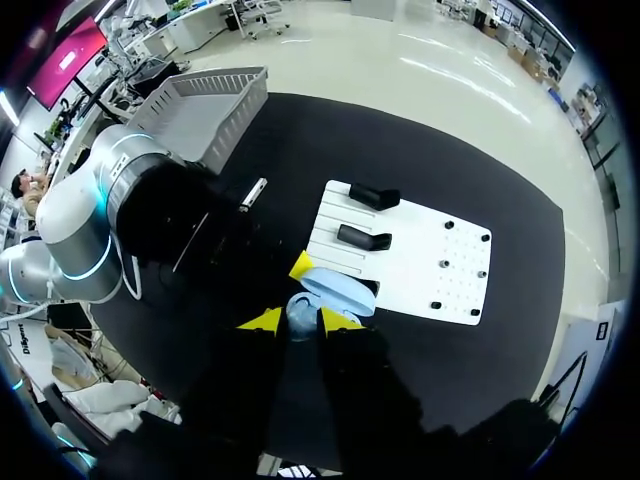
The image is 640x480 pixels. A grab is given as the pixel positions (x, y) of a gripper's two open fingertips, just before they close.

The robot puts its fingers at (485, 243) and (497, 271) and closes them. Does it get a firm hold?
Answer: No

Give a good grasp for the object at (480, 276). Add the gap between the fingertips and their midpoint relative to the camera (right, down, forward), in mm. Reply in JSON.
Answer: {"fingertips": [[475, 259], [483, 290]], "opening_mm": 54, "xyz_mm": [273, 66, 249]}

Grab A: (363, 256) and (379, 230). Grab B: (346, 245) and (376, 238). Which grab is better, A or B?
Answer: A

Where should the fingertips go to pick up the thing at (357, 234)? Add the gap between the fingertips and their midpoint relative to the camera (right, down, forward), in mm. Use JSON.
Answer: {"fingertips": [[358, 256], [365, 227]], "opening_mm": 42, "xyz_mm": [71, 10, 275]}

